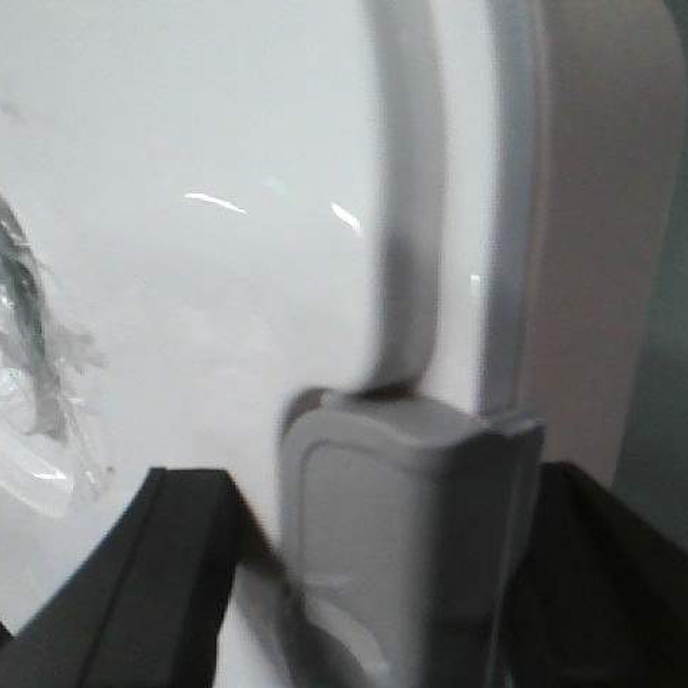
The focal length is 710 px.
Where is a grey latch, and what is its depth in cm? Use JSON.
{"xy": [412, 493], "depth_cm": 7.8}
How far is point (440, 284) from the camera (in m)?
0.08
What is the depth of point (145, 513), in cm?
9.2
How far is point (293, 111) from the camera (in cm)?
8.1
